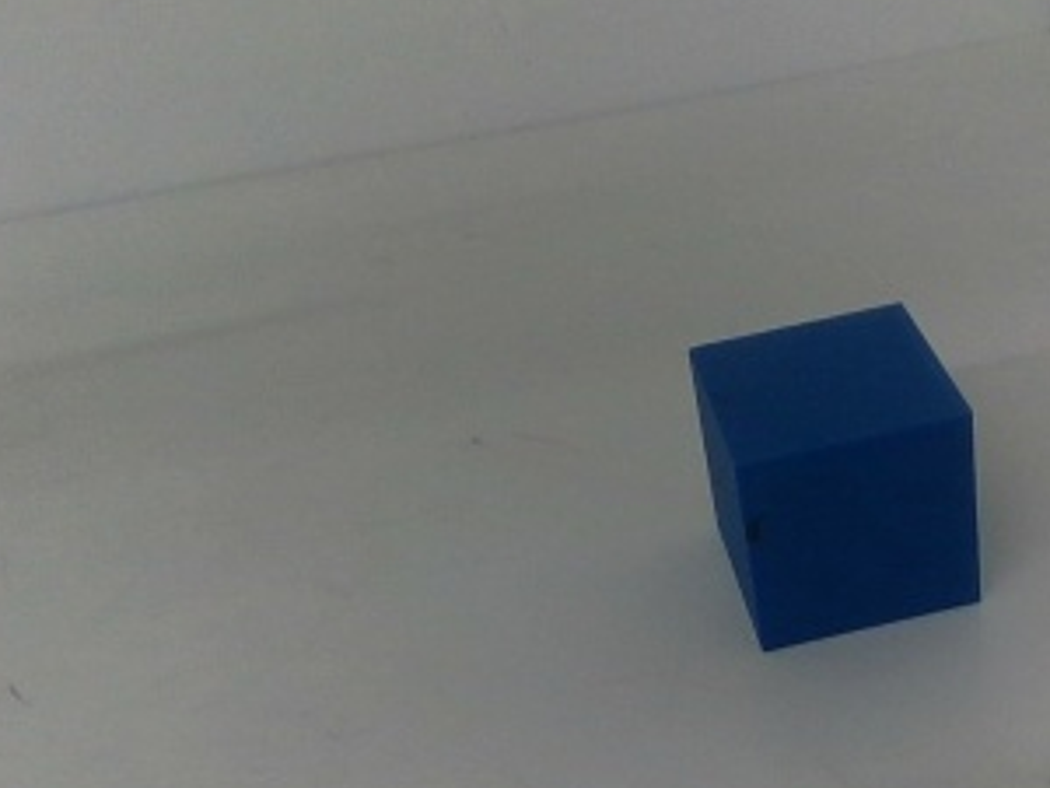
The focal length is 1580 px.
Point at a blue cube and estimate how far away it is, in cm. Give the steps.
Position in the image: (838, 418)
Endpoints: (814, 325), (877, 623)
Size in the image = √((877 − 814)² + (623 − 325)²) = 305 px
Actual size ≈ 6.9 cm
Distance from the camera = focal length × actual size ÷ size in the image = 1580 × 6.9 ÷ 305 = 35.7 cm
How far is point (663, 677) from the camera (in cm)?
34.8
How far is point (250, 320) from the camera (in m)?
0.527
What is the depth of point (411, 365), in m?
0.484
